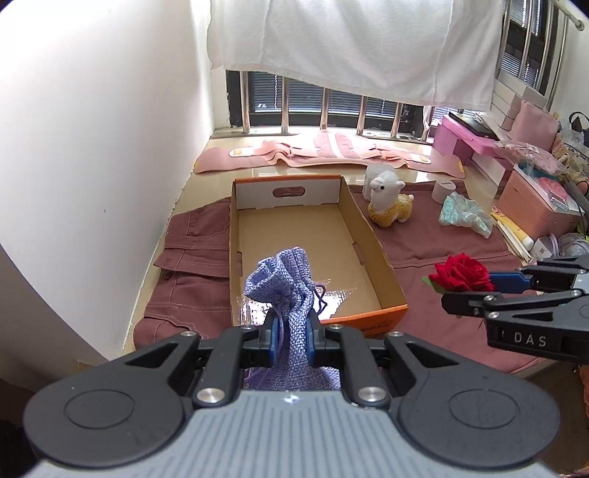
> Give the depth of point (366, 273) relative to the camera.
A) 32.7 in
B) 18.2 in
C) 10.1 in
B) 18.2 in
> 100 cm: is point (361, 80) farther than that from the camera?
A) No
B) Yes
A) No
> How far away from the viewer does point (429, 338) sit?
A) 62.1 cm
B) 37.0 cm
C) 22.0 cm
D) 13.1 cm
B) 37.0 cm
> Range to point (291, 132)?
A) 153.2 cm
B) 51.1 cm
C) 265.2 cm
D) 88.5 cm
D) 88.5 cm
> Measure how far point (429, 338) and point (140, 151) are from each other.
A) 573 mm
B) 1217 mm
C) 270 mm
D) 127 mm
A) 573 mm
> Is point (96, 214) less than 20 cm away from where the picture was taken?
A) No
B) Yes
A) No
